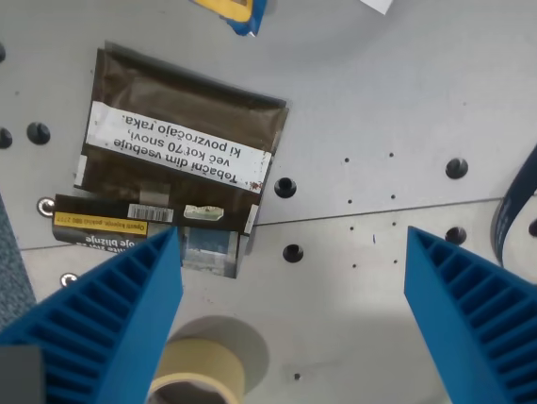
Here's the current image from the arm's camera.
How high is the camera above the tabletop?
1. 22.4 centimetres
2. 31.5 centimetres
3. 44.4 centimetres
3
